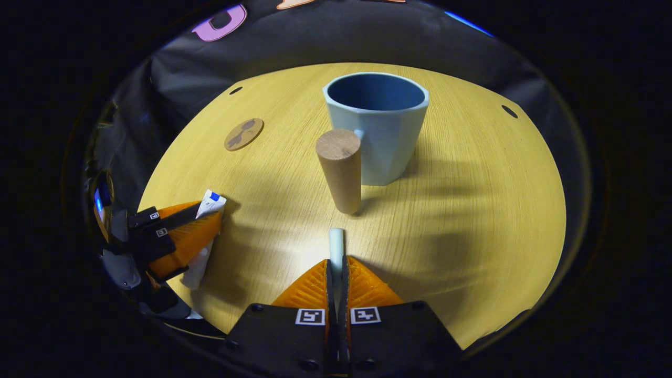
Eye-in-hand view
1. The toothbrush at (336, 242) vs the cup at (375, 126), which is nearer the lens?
The cup.
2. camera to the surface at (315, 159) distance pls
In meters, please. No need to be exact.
The surface at (315, 159) sits about 0.19 meters away.
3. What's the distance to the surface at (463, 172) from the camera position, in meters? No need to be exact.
Close to 0.16 meters.
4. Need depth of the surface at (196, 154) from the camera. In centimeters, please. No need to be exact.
Approximately 26 centimeters.
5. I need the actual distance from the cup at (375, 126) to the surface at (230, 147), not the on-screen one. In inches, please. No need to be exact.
That's roughly 10 inches.
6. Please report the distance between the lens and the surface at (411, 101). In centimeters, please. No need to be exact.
Around 11 centimeters.
